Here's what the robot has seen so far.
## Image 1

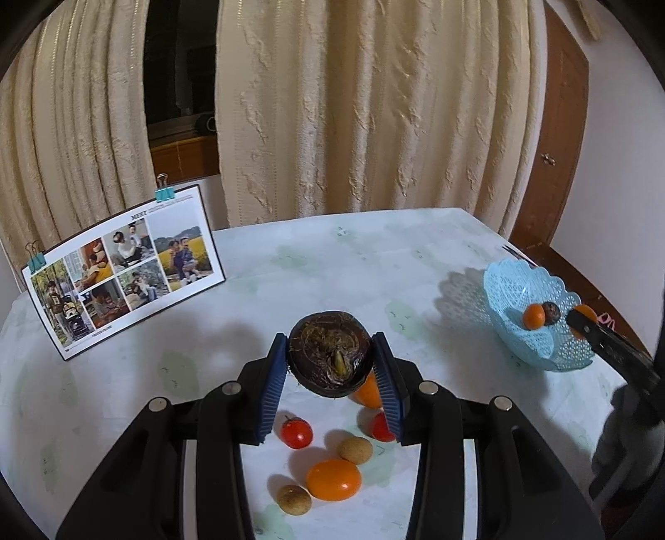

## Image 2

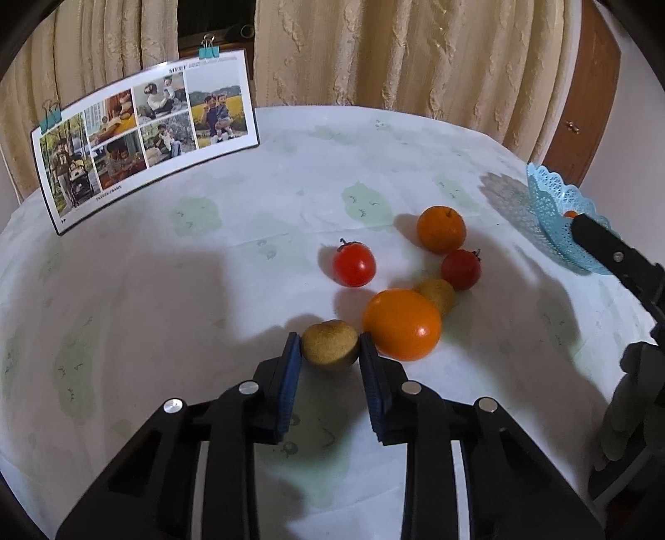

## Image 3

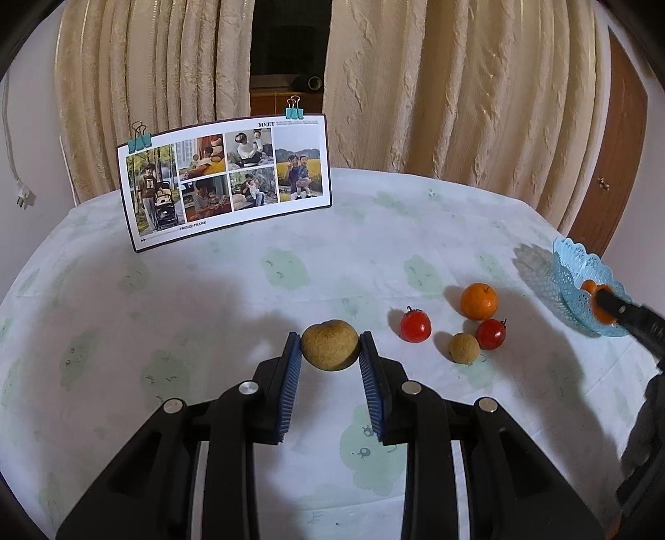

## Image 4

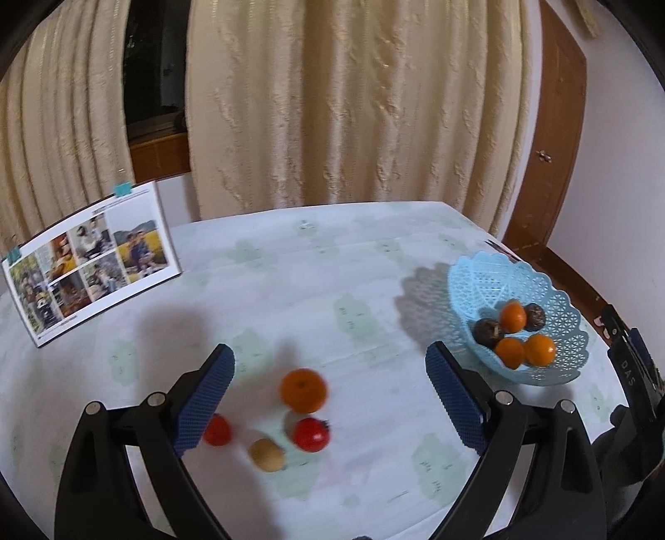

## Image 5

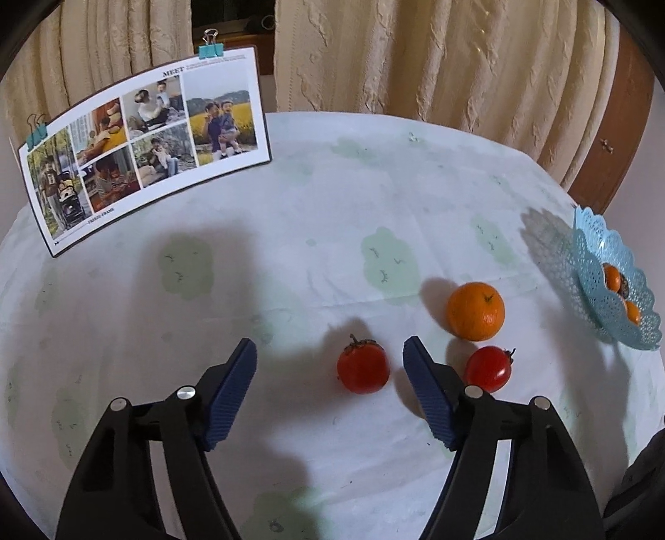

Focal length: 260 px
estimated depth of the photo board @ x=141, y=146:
17.9 cm
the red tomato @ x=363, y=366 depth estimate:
11.7 cm
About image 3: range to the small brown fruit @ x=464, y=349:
18.2 cm
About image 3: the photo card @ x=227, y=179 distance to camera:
29.5 cm
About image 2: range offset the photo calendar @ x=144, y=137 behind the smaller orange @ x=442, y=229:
2.8 cm
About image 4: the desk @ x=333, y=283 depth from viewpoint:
33.1 cm
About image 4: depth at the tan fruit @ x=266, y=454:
14.6 cm
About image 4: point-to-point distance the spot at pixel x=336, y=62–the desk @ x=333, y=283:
48.7 cm
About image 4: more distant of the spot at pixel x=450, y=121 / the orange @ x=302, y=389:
the spot at pixel x=450, y=121
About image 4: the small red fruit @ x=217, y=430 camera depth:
15.7 cm
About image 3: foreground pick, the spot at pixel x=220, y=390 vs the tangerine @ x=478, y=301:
the spot at pixel x=220, y=390
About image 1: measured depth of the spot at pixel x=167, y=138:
52.9 cm
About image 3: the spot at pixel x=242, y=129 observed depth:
27.8 cm
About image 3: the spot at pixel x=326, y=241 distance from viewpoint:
31.1 cm
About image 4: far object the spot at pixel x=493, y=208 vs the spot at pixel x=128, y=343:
the spot at pixel x=493, y=208
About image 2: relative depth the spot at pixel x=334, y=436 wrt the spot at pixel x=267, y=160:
-16.7 cm
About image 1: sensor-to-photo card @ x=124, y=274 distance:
24.9 cm
